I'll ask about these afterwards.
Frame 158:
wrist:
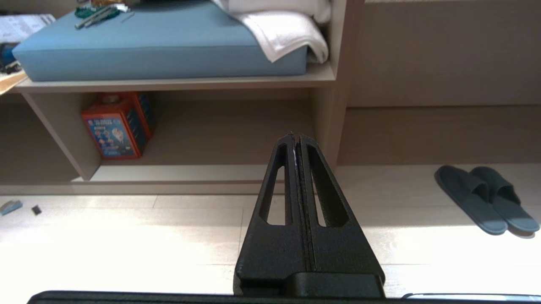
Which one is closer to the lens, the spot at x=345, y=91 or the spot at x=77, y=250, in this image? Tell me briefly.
Closer: the spot at x=345, y=91

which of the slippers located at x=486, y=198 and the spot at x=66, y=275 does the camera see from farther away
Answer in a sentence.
The slippers located at x=486, y=198 are the more distant one.

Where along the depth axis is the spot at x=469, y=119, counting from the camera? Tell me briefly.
1224 mm.

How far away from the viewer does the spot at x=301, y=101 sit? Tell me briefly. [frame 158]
1234 mm, roughly.

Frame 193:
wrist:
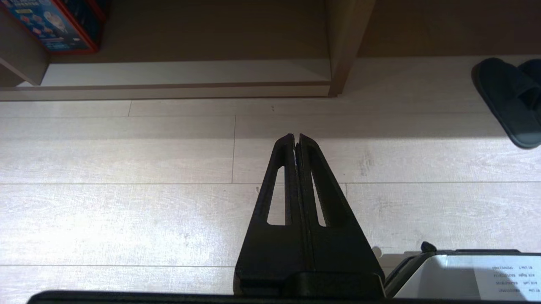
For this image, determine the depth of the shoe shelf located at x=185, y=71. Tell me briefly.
Roughly 732 mm from the viewpoint.

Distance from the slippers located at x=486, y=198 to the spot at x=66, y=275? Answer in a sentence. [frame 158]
I'd say 1285 mm.

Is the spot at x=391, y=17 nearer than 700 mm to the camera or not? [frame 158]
no

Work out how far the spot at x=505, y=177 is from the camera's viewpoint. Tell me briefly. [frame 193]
Somewhere near 685 mm.

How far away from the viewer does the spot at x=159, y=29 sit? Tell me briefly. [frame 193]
782 mm.

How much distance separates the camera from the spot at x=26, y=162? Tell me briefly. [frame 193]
Depth: 734 mm.

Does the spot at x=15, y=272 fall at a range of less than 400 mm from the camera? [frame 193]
no

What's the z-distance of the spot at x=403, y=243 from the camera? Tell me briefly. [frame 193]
637 mm or so.

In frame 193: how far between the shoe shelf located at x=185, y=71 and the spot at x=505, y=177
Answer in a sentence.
The distance is about 865 mm.

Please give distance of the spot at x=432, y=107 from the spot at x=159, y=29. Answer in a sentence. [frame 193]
My estimate is 803 mm.

